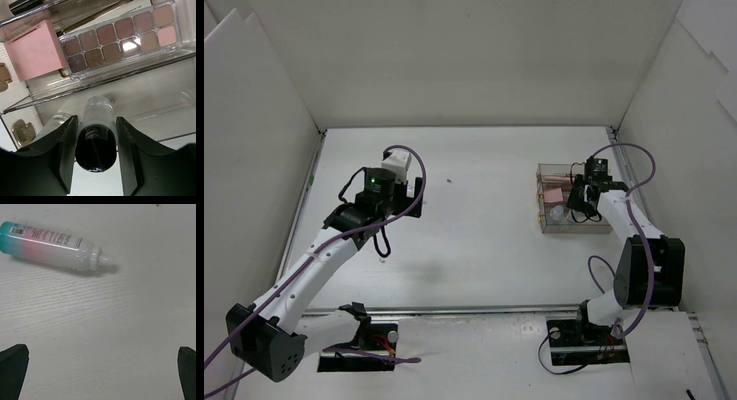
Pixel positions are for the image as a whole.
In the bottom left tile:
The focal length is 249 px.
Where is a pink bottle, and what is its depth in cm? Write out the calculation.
Position in the image: (52, 245)
Edges: (50, 265), (57, 231)
Span in the image = sqrt((57 - 50)^2 + (265 - 231)^2) = 35 px
Actual span: about 4.6 cm
Distance from the camera = focal length * actual span / span in the image = 249 * 4.6 / 35 = 32.7 cm
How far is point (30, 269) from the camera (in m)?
0.365
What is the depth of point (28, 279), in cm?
36.4
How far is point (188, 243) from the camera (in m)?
0.358
